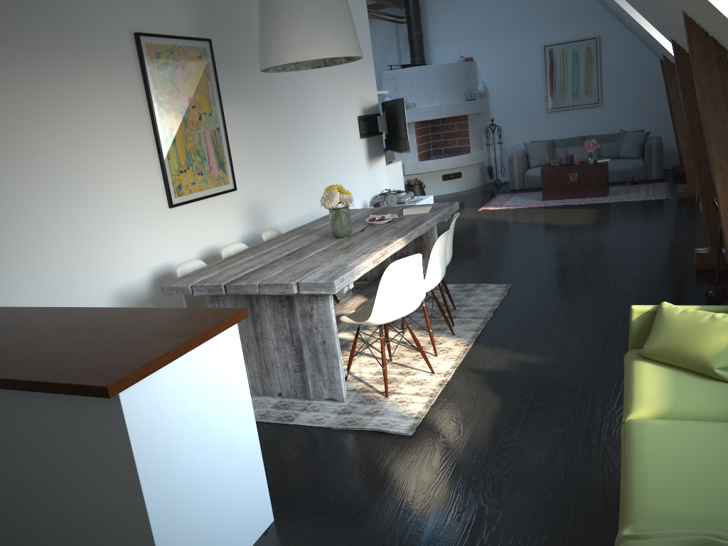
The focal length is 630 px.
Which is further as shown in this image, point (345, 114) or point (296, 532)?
point (345, 114)

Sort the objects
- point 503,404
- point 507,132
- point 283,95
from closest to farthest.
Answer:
point 503,404, point 283,95, point 507,132

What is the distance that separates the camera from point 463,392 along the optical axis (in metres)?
3.57

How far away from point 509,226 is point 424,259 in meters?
3.35

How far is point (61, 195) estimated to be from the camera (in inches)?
144

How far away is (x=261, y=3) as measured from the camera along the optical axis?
3.98 meters

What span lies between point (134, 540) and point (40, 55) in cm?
280

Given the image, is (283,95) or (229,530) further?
(283,95)

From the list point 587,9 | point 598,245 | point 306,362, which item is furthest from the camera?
point 587,9

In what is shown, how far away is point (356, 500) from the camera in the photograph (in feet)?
8.83

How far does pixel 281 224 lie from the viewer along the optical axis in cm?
582

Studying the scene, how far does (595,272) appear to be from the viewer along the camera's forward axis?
18.1 feet

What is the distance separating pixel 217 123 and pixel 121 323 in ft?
9.35

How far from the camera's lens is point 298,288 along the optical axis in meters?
3.34

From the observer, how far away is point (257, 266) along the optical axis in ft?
12.5

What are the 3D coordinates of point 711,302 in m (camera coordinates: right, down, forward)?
(2.44, 0.21, 4.43)

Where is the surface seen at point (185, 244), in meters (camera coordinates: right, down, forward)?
(-1.31, -0.21, 4.62)

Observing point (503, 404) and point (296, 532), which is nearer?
point (296, 532)

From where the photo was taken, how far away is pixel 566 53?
11232 millimetres

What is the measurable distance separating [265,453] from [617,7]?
6.82 metres

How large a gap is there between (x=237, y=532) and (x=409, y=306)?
5.36 feet

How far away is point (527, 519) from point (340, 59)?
330 centimetres

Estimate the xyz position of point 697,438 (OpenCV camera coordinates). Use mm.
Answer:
(1062, 527, 2010)
